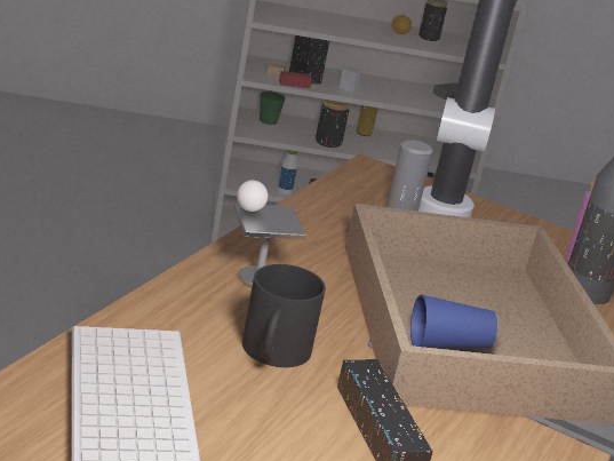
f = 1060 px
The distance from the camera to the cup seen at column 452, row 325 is 1.4m.
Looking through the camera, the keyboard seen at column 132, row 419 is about 1.1m away.
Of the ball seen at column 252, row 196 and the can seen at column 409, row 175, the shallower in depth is the ball.
